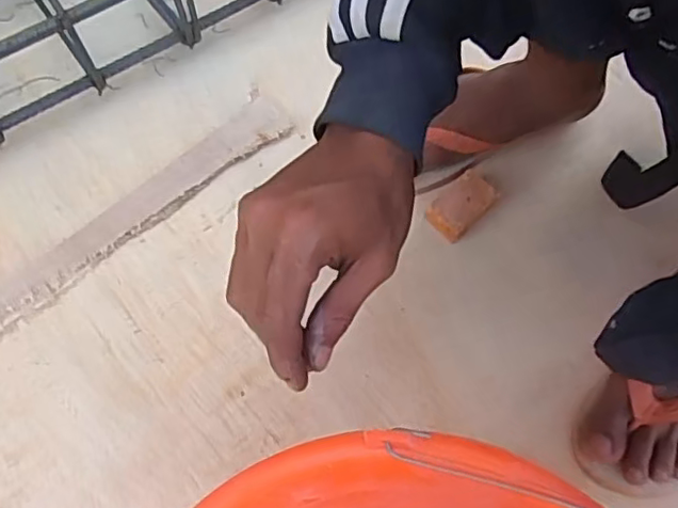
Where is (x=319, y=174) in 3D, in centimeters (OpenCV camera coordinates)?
(-0.9, -3.6, 28.7)

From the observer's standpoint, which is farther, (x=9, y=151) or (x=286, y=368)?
(x=9, y=151)

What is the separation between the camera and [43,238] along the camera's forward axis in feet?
1.783

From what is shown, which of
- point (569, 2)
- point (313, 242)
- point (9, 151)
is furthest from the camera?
point (9, 151)

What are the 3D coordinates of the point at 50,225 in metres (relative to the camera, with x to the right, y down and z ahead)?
(-0.250, -0.024, 0.548)

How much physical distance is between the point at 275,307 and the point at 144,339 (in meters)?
0.272

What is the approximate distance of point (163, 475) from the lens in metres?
0.462

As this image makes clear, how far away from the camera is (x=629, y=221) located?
1.783 ft

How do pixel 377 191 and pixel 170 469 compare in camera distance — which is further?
pixel 170 469

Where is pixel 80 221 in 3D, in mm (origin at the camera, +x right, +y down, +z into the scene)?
(-225, -28, 552)

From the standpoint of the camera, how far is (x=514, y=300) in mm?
522

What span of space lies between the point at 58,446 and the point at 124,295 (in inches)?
4.94

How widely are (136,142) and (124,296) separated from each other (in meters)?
0.154

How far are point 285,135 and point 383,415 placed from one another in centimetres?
27.0

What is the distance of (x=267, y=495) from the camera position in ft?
0.949

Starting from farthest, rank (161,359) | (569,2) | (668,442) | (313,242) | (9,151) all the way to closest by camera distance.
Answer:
(9,151) → (161,359) → (668,442) → (569,2) → (313,242)

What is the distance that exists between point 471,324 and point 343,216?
0.275 m

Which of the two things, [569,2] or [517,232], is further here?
[517,232]

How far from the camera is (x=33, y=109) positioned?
1.868 ft

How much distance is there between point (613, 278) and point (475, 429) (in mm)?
171

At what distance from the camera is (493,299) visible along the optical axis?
1.716 ft

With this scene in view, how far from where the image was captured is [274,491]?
0.950ft

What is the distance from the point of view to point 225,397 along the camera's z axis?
0.488 metres
